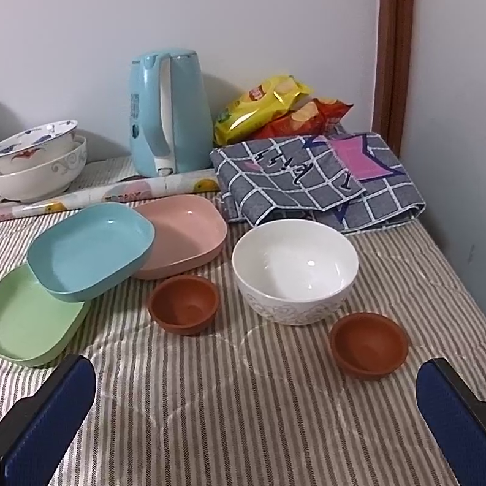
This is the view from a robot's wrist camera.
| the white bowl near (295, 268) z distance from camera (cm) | 41 |
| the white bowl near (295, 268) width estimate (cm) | 12 |
